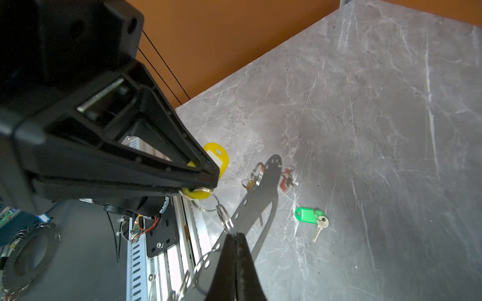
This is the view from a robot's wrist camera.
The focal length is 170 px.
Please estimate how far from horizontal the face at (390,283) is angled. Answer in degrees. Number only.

0

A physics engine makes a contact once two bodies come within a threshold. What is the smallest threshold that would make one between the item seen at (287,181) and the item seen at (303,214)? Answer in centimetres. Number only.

3

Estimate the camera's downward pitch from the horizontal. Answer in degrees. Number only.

56

